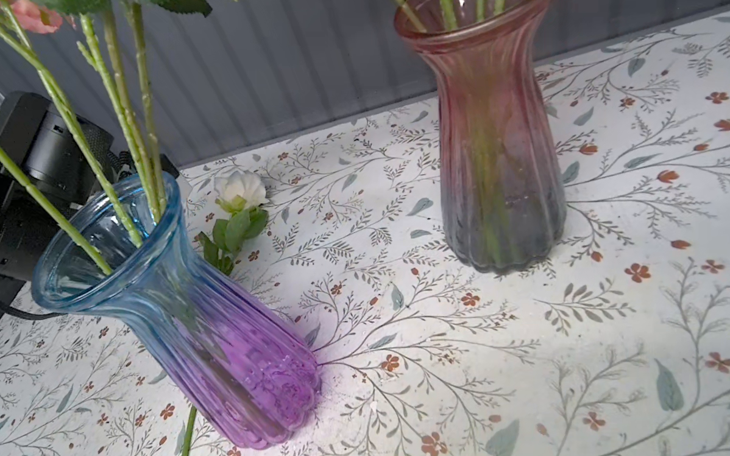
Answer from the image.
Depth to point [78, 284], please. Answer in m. In camera coordinates, point [78, 284] has a depth of 0.235 m.
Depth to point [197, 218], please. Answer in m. In camera coordinates, point [197, 218] has a depth of 0.624 m.
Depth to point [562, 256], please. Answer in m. In camera coordinates, point [562, 256] has a depth of 0.382 m.
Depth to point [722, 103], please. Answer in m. In camera coordinates, point [722, 103] has a depth of 0.439 m.
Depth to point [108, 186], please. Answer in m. In camera coordinates, point [108, 186] has a depth of 0.255 m.
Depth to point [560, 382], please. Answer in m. In camera coordinates, point [560, 382] has a depth of 0.310 m.
